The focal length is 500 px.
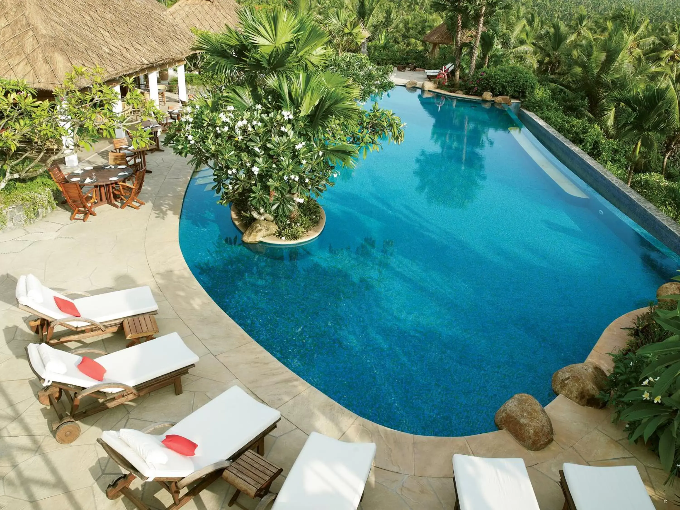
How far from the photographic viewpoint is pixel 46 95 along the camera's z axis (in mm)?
11375

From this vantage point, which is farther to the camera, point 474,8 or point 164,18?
point 474,8

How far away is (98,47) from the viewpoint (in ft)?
40.6

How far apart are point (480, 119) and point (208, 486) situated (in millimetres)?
20337

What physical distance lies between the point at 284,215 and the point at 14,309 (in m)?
4.63

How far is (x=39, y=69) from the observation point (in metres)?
10.7

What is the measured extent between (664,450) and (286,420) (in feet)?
12.8

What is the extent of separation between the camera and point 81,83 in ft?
34.3

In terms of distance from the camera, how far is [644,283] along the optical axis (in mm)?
9500

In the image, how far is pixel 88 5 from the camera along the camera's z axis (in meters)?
13.8

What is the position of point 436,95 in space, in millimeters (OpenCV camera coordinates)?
(5166, -8534, 26594)

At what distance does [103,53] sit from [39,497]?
11084 millimetres

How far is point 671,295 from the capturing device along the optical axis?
3.83 m

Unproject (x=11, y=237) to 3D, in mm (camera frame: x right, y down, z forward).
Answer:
(-5917, -316, 8961)

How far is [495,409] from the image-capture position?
6.30 metres

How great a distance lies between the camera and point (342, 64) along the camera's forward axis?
1450 cm

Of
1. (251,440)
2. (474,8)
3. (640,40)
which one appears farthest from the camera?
(640,40)

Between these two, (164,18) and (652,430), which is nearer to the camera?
(652,430)

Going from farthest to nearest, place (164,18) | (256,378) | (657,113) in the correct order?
(164,18) > (657,113) > (256,378)

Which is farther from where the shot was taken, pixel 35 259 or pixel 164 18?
pixel 164 18

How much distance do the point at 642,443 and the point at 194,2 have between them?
950 inches

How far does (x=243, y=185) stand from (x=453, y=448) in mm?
5860

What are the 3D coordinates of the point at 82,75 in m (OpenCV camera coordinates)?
(-5.08, -3.54, 9.80)
